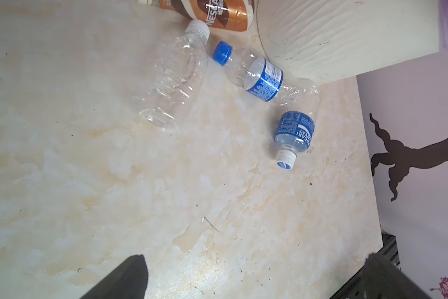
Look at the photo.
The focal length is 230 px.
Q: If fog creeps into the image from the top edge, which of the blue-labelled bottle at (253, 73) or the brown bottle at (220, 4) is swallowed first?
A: the brown bottle
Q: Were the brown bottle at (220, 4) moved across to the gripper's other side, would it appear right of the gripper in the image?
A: yes
